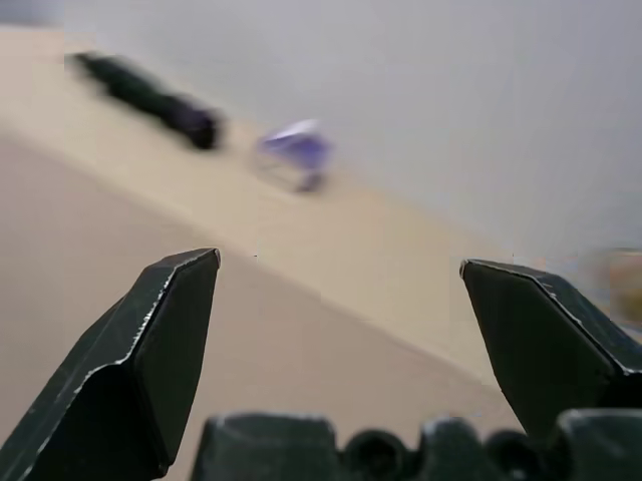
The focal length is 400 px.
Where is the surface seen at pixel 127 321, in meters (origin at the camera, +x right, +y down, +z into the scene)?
(-0.031, 0.013, 0.063)

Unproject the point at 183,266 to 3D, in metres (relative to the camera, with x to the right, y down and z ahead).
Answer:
(-0.027, 0.005, 0.079)

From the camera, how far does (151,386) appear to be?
0.061m

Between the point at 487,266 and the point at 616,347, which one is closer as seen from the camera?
the point at 616,347

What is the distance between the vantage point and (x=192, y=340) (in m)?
0.079

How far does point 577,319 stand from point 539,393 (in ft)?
0.055

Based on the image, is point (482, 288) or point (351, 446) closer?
point (351, 446)

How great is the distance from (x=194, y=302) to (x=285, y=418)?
0.112 ft

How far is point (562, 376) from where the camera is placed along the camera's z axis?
66 mm

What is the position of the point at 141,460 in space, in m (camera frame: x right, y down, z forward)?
(-0.029, 0.036, 0.064)

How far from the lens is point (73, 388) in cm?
5.4

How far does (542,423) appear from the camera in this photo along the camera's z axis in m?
0.072

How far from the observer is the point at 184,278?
0.076m

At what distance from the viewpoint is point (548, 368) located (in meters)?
0.069

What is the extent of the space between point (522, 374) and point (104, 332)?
2.97 inches

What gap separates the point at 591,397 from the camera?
0.061 meters

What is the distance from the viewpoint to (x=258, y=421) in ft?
0.181

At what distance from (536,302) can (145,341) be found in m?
0.068

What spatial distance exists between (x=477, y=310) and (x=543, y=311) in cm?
2.6

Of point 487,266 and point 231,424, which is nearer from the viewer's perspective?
point 231,424
